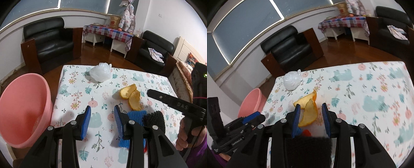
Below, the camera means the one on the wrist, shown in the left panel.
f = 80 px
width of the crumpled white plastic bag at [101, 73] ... 2.5 in
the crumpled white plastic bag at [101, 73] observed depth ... 8.5 in
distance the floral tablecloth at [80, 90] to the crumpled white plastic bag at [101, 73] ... 3.0 in
